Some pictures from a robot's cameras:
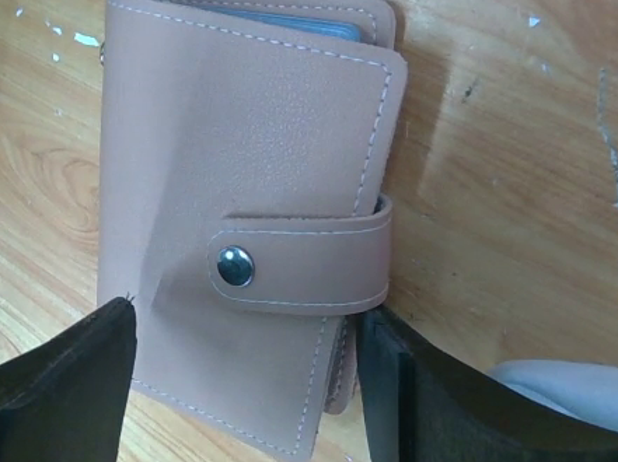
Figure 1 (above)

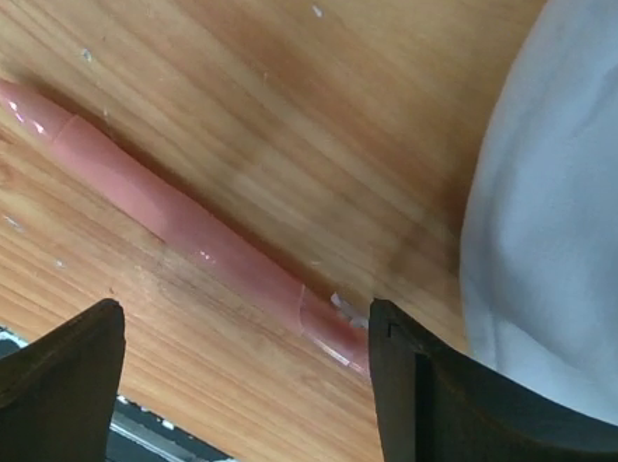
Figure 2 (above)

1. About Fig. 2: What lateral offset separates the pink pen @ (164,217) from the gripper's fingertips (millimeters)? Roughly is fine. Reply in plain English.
The left-right offset of the pink pen @ (164,217) with respect to the end effector is 19 mm to the left.
